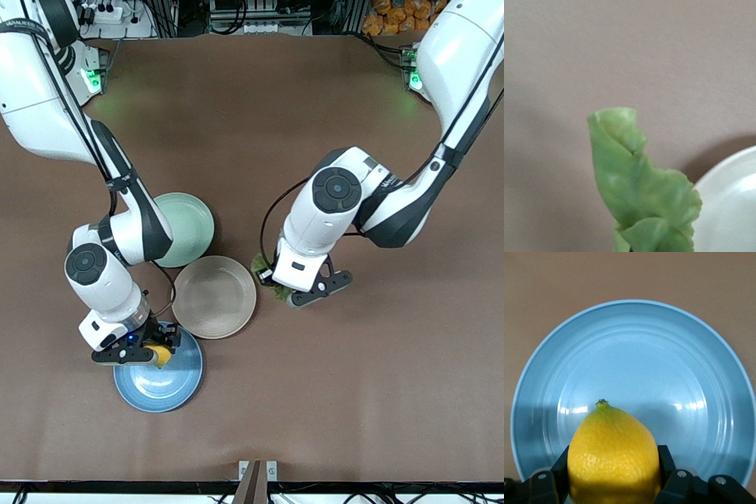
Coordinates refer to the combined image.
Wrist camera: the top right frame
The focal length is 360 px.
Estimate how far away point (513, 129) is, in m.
0.261
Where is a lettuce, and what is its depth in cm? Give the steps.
Position in the image: (643, 202)
Endpoints: (613, 216), (699, 195)
Span in the image = √((699 − 613)² + (216 − 195)²) = 89 px
Actual span ≈ 3.3 cm
Depth = focal length × actual span ÷ span in the image = 360 × 3.3 ÷ 89 = 13.3 cm
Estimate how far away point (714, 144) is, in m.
0.296
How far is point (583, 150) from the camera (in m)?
0.274
